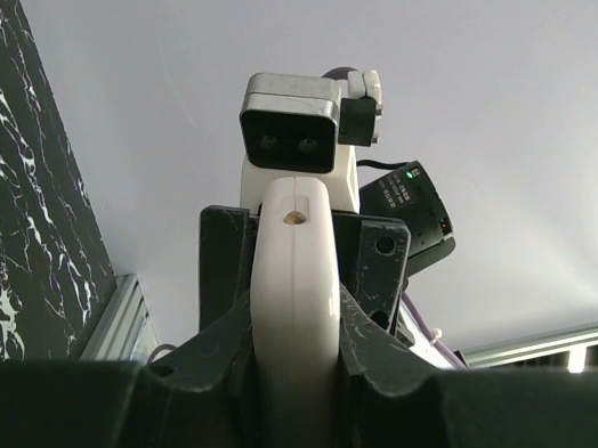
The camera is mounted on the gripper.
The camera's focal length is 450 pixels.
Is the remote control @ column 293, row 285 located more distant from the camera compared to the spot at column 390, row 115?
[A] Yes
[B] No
B
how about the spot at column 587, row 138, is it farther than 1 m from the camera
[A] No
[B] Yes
A
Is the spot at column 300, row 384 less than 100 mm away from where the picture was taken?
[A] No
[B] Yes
B
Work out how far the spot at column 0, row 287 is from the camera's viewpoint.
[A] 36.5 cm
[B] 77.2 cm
A
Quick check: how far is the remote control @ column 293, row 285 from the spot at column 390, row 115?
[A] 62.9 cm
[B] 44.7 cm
A
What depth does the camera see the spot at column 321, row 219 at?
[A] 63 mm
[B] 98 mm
B
